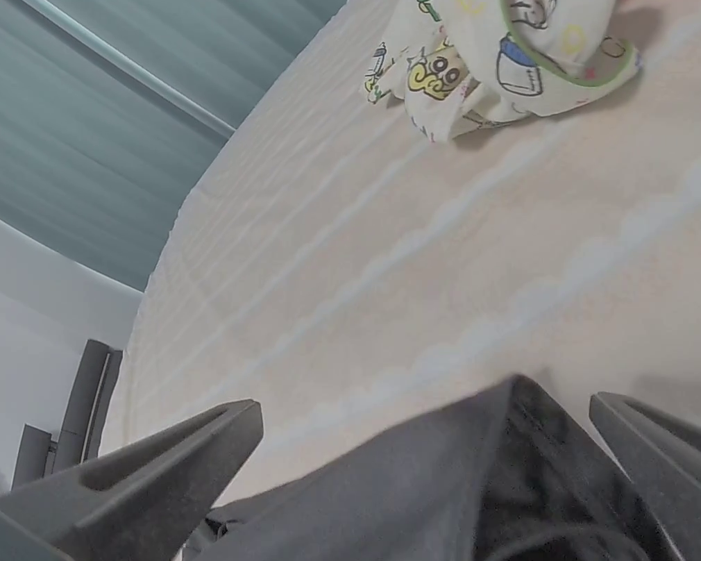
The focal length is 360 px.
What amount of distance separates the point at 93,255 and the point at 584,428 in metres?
2.762

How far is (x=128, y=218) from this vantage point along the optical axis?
6.477ft

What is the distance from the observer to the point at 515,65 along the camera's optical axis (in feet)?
0.404

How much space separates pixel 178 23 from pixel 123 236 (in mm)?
1361

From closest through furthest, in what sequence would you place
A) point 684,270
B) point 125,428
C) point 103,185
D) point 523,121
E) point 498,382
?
point 684,270 → point 498,382 → point 523,121 → point 125,428 → point 103,185

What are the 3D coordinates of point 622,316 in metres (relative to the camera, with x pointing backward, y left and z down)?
(-0.107, -0.096, 0.016)

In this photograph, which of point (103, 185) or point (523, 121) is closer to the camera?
point (523, 121)

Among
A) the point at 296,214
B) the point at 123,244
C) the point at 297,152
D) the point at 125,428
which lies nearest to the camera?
the point at 296,214

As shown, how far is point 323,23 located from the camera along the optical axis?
1.196 m

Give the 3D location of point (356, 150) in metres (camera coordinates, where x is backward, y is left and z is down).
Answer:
(-0.333, -0.004, -0.124)

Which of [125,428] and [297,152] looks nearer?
[297,152]

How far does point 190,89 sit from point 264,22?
1.472 feet

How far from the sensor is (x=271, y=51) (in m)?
1.287

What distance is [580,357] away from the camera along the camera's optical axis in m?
0.116

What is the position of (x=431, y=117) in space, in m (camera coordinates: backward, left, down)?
(-0.186, -0.044, -0.092)

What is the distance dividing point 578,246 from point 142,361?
0.903 metres

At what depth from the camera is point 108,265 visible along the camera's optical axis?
227.5 cm

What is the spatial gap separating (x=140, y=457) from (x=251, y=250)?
1.318 feet

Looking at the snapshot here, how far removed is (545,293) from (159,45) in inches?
67.05

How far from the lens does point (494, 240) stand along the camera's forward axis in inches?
6.55

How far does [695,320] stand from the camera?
0.086 m

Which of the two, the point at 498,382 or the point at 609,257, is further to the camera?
the point at 498,382

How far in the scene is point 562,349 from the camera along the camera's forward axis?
0.402 feet
